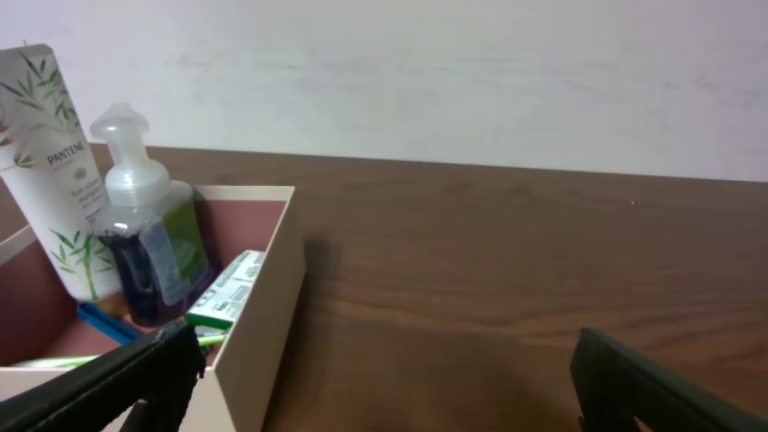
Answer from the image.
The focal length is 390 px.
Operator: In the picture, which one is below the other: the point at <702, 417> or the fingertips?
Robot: The point at <702, 417>
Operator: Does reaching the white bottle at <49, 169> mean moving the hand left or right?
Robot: Left
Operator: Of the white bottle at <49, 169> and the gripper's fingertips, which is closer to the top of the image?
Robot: The white bottle at <49, 169>
